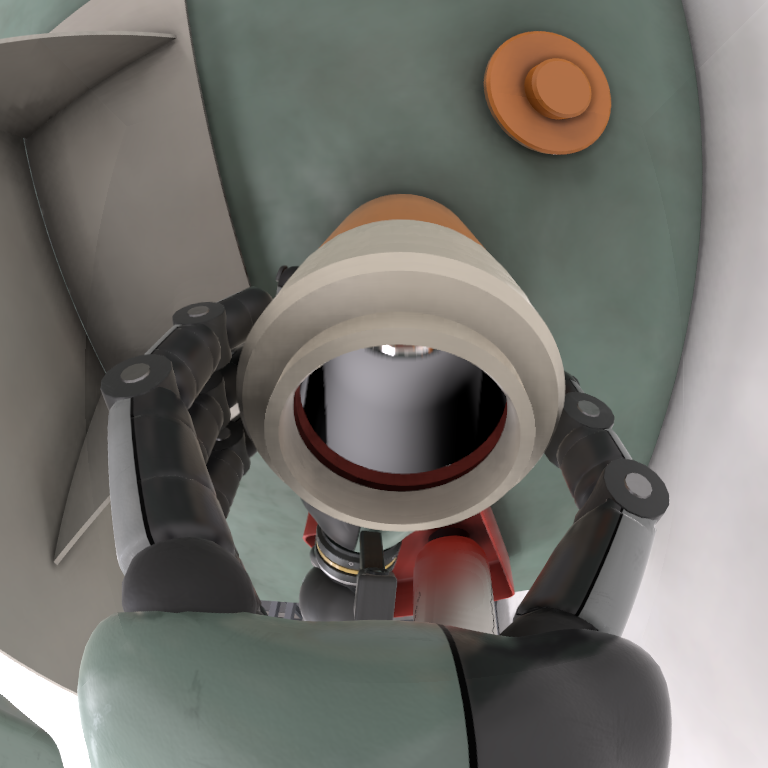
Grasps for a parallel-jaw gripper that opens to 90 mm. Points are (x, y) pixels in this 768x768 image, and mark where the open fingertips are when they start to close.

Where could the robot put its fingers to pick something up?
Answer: [[509, 33], [574, 157]]

